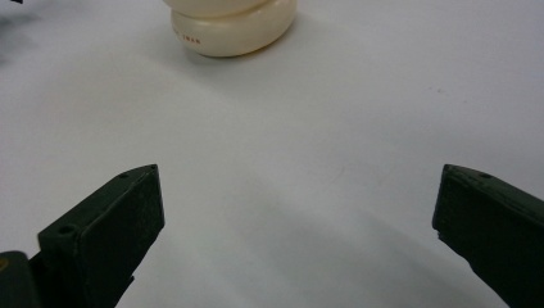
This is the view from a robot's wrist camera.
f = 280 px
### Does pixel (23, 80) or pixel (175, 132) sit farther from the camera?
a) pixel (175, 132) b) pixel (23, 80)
b

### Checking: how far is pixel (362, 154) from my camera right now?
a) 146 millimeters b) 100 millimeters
a

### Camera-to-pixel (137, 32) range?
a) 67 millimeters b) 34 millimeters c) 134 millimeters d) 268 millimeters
d

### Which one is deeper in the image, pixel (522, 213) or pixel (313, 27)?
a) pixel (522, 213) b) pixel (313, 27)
b

